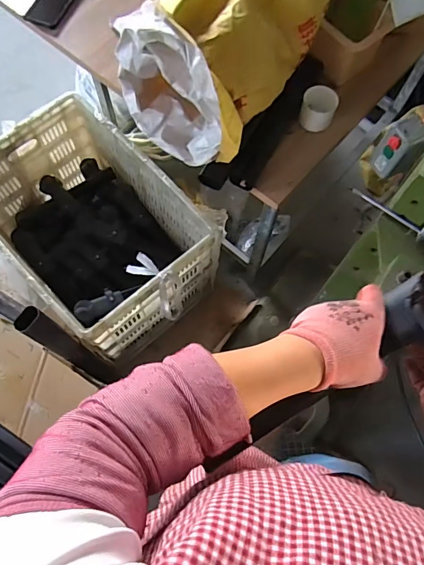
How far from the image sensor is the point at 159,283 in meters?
1.06

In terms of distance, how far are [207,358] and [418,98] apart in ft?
6.17

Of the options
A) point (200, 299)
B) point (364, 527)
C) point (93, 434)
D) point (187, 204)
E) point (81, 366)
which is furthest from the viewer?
point (200, 299)

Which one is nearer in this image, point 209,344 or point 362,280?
point 362,280

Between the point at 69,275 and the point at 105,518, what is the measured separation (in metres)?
1.24

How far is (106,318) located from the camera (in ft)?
3.36

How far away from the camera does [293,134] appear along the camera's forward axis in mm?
833

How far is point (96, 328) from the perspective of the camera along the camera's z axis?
3.310 feet

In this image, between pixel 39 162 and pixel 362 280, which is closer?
pixel 362 280

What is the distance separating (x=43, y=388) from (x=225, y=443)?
28.45 inches

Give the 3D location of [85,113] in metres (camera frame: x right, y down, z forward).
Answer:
(-0.401, -0.523, 1.331)

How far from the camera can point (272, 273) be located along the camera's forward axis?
58.13 inches

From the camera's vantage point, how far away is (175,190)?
3.873ft

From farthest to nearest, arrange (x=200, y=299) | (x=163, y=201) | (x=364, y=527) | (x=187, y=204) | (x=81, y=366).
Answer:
(x=200, y=299) → (x=163, y=201) → (x=187, y=204) → (x=81, y=366) → (x=364, y=527)

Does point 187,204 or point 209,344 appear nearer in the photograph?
point 187,204

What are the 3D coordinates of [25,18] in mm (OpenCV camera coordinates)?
(-402, -560, 931)

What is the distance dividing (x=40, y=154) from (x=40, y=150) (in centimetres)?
1.4

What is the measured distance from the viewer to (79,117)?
4.469 ft

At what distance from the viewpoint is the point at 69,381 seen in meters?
0.85

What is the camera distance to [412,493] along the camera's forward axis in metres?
1.21

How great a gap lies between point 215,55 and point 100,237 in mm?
834

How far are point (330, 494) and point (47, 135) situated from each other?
138.6 centimetres

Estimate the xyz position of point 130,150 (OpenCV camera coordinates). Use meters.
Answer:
(-0.244, -0.383, 1.237)
